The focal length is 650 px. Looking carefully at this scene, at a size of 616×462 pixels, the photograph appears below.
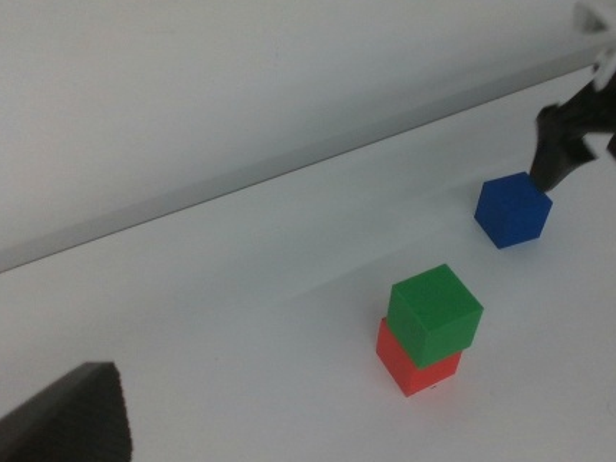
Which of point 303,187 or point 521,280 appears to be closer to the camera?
point 521,280

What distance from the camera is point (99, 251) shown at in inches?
24.76

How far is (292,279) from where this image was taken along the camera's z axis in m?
0.61

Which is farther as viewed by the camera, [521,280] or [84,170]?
[84,170]

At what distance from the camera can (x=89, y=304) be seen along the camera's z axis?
0.59m

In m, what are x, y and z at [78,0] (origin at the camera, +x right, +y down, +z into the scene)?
(-0.182, -0.184, 0.540)

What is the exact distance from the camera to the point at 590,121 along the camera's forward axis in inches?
19.14

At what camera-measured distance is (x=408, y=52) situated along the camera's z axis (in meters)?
0.73

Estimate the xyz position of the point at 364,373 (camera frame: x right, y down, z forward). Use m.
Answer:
(0.046, 0.119, 0.536)

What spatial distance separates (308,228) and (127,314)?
190 millimetres

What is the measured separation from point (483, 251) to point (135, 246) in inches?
13.21

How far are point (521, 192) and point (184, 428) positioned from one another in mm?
380

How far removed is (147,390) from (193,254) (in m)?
0.15

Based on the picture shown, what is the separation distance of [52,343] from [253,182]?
0.30m

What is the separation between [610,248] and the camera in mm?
627

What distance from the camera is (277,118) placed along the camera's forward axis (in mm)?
720

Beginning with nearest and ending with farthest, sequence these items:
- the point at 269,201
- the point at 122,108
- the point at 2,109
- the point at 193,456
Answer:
the point at 193,456 → the point at 2,109 → the point at 122,108 → the point at 269,201

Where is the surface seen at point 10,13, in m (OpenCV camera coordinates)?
(-0.227, -0.167, 0.523)

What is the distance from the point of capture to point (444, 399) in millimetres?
519

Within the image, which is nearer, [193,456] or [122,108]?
[193,456]

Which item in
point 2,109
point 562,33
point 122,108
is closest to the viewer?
point 2,109

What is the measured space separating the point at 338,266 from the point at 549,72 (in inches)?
18.32

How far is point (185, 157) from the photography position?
0.70m
